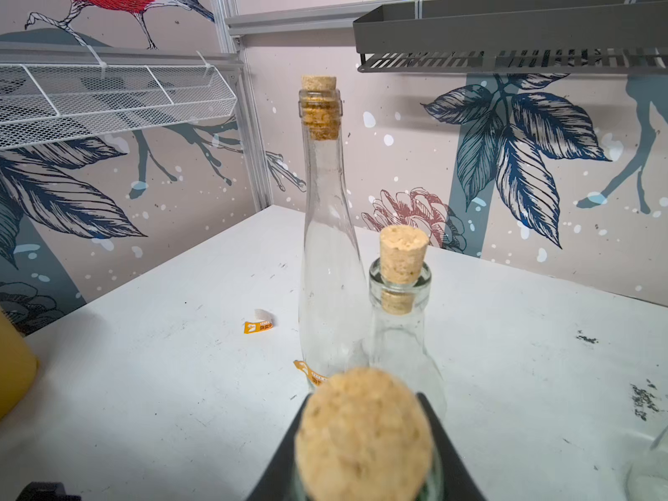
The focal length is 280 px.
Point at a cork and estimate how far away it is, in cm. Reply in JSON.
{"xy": [322, 112], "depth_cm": 18.1}
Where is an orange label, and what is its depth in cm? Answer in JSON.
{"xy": [252, 327], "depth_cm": 44.7}
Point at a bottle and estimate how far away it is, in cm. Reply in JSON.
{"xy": [332, 305], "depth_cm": 23.8}
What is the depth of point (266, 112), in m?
0.744
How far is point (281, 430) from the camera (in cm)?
32.4
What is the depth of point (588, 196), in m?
0.502
